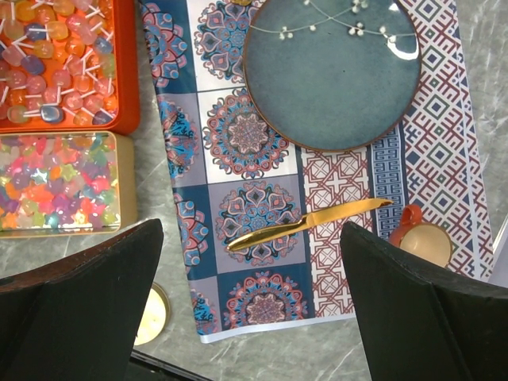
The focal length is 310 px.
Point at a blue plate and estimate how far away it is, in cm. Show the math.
Pixel: (332, 89)
Edges: (245, 75), (419, 75)
Apparent span = 419 - 245 = 174 px
Physical span ≈ 20.8 cm
Depth = focal length · physical span / apparent span = 310 · 20.8 / 174 = 37.1 cm
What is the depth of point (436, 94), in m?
0.397
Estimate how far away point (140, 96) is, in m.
0.390
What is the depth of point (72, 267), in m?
0.088
